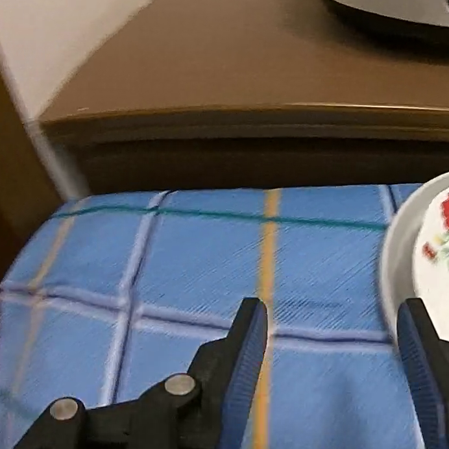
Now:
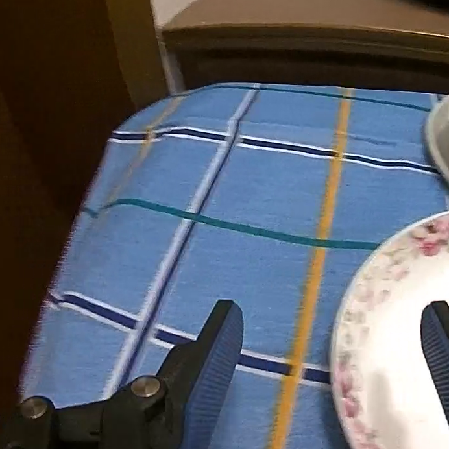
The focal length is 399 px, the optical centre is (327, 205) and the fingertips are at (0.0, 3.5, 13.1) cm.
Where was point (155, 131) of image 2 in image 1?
[41, 290]
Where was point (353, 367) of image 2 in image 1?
out of view
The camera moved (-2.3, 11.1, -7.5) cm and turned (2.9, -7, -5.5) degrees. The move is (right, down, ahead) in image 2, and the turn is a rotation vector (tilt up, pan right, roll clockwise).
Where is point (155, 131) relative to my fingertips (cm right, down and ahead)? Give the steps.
Match in image 1: (41, 290)
Lens distortion: too large to triangulate
Depth ≈ 30.4 cm
Right of the camera ≈ -14.3 cm
Down from the camera ≈ -6.1 cm
From the fingertips = (right, down, depth) - fingertips = (-14.3, -6.1, 30.4) - (0.0, 3.5, 13.1) = (-14.3, -9.6, 17.3) cm
If I closed now, would that point be between the fingertips? no
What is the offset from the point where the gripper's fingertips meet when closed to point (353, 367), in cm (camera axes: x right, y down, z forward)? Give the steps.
Match in image 1: out of view, so can't triangulate
Depth ≈ 15.1 cm
Right of the camera ≈ 1.0 cm
Down from the camera ≈ 6.5 cm
From the fingertips = (right, down, depth) - fingertips = (1.0, 6.5, 15.1) - (0.0, 3.5, 13.1) = (1.0, 3.0, 2.0) cm
If I closed now, would that point be between the fingertips? no
